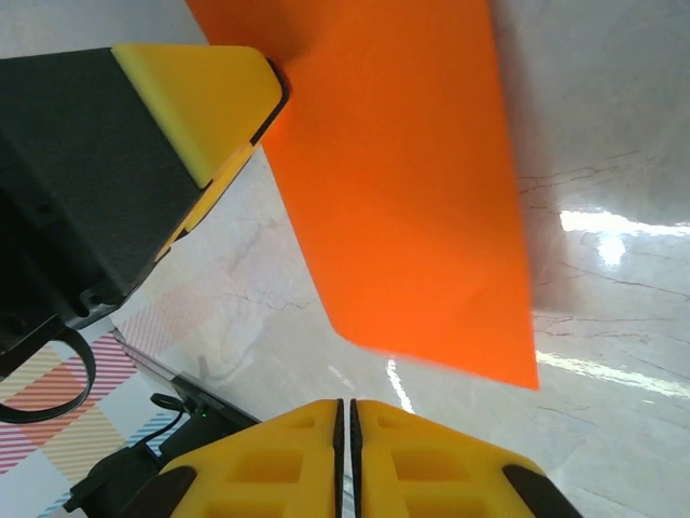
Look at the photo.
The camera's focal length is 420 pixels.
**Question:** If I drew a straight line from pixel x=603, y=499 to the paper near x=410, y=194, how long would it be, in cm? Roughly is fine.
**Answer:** approx. 13 centimetres

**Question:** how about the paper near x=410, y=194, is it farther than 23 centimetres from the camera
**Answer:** no

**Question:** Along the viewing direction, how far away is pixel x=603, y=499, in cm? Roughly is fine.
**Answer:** approx. 15 centimetres

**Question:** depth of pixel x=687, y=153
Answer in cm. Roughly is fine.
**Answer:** approx. 8 centimetres

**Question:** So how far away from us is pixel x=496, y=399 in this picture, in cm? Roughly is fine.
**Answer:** approx. 16 centimetres

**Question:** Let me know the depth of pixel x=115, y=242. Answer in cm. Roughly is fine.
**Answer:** approx. 10 centimetres

